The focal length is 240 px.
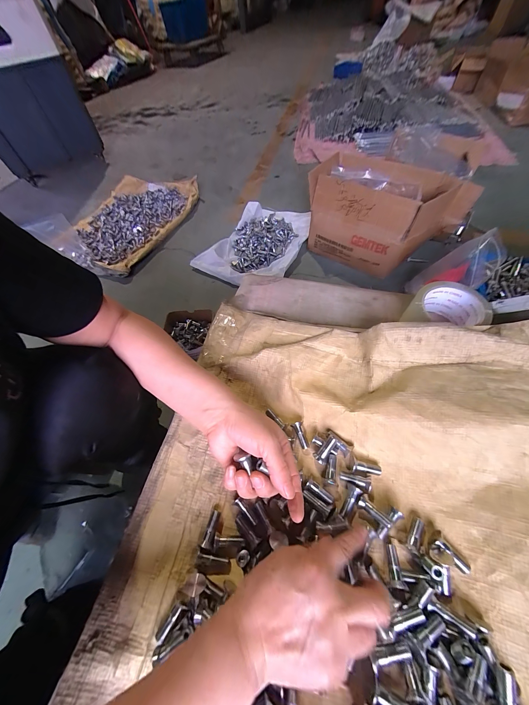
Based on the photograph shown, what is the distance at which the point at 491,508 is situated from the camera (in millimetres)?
250

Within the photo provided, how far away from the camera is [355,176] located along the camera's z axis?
84.3 cm

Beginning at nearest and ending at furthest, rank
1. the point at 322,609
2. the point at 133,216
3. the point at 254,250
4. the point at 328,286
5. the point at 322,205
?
1. the point at 322,609
2. the point at 328,286
3. the point at 322,205
4. the point at 254,250
5. the point at 133,216

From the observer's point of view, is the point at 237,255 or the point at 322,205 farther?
the point at 237,255

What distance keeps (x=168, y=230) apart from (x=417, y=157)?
1.05m

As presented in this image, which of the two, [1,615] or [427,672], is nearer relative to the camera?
[427,672]

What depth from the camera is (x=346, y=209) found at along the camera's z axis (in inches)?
31.91

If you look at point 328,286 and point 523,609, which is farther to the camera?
point 328,286

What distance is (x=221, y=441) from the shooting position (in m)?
0.25

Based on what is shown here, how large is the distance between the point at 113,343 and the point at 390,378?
13.86 inches

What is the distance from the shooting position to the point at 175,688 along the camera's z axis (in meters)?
0.16

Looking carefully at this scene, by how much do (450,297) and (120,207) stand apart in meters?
1.56

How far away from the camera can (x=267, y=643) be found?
17.9 cm

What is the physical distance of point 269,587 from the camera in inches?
7.76

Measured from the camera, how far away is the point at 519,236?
101.8 centimetres

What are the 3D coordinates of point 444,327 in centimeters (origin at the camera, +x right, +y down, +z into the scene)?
(23.4, -3.2, 31.4)

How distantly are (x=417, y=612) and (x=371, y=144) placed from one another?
2.20m

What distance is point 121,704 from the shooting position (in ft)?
0.51

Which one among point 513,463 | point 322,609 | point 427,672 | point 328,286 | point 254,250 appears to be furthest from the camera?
point 254,250

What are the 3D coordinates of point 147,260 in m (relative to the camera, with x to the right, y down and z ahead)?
(-0.501, -0.394, 1.038)

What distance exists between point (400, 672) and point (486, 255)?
0.91 m

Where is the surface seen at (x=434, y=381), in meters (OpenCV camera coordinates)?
(0.212, 0.036, 0.302)

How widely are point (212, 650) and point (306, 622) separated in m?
0.07
